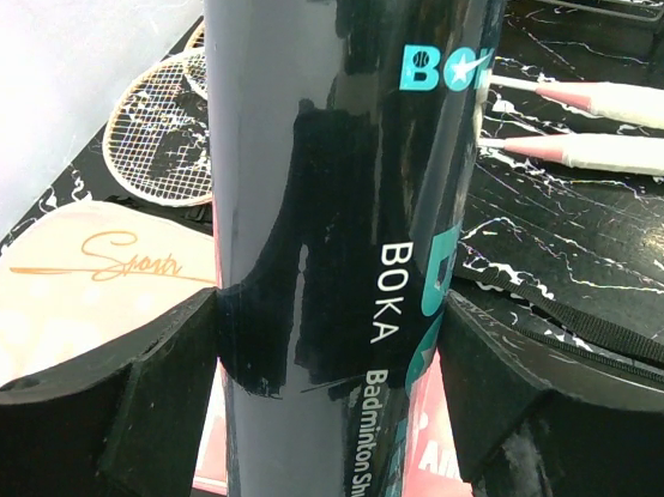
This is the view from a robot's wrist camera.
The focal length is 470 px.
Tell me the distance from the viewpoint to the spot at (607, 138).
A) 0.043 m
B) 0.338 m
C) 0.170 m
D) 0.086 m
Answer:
B
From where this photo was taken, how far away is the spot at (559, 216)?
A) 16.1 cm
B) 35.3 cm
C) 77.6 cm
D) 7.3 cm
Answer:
B
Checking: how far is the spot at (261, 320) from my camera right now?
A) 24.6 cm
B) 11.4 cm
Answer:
B
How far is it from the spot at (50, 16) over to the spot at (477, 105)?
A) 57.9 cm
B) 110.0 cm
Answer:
A
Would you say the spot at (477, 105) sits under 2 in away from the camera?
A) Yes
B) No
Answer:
B
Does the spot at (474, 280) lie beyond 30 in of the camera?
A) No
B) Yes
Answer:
A
